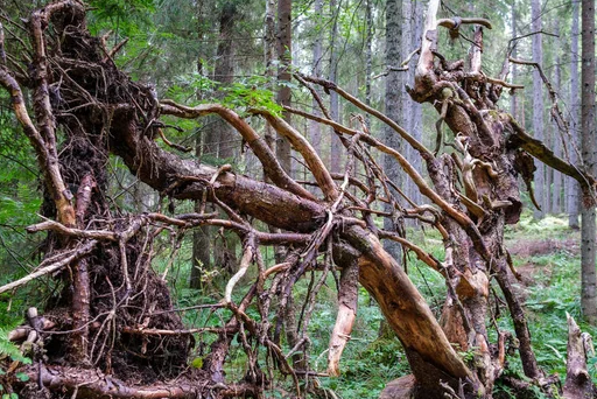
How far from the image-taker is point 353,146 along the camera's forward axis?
411 cm

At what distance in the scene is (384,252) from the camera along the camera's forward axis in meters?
3.71

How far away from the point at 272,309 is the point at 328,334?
0.97m

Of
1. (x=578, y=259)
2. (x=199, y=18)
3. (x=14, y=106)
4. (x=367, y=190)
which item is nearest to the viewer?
(x=14, y=106)

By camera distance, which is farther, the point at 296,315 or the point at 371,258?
the point at 296,315

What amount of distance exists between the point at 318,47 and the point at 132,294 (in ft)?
79.5

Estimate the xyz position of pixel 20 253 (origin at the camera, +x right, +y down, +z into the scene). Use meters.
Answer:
(-3.37, 0.66, 5.51)

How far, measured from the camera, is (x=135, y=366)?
2.84m

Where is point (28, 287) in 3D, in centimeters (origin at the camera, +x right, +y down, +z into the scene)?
(-282, 92, 476)

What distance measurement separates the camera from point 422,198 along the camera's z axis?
89.0ft

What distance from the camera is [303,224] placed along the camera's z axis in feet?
12.0

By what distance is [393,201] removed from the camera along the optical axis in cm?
412

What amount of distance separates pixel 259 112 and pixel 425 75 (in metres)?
2.08

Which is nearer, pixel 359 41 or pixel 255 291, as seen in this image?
pixel 255 291

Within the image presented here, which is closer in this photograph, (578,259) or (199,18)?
(199,18)

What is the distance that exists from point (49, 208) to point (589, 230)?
27.4ft

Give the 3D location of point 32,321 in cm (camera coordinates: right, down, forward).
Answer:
(-136, 62, 232)

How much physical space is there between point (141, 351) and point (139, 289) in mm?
386

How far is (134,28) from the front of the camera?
5.49m

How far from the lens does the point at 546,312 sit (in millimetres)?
8989

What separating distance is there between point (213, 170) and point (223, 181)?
0.11 m

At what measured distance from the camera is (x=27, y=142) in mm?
4842

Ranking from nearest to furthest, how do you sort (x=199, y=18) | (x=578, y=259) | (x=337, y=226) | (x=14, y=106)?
(x=14, y=106) < (x=337, y=226) < (x=199, y=18) < (x=578, y=259)
